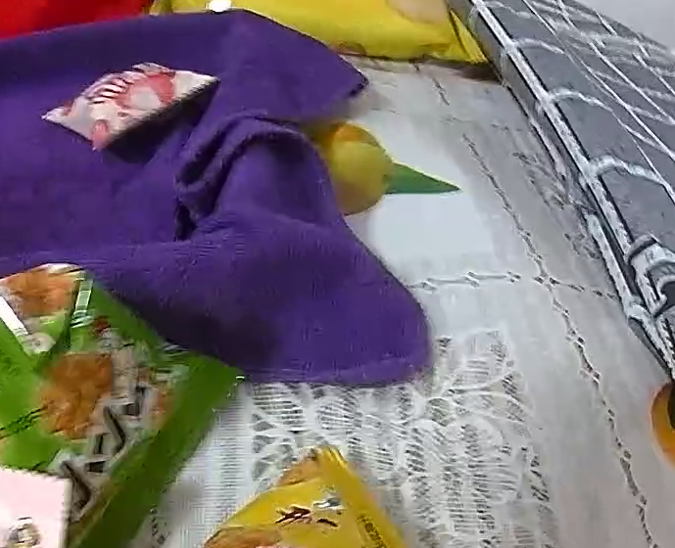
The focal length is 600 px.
what depth is the surface at x=36, y=132 at
Roughly is fine.
Around 25cm
What's the 3D distance the surface at x=232, y=62 to the surface at x=516, y=235? Roughly is fine.
Around 14cm
Give the depth of the surface at x=173, y=255 relative to the camera. Roughly is fine.
Around 14cm
How far does the camera sit from the surface at x=197, y=188? Roughly is fine.
Around 17cm
Note to self: check how much farther the surface at x=232, y=62 is from the camera than the surface at x=562, y=120. Roughly is fine.
Around 4cm
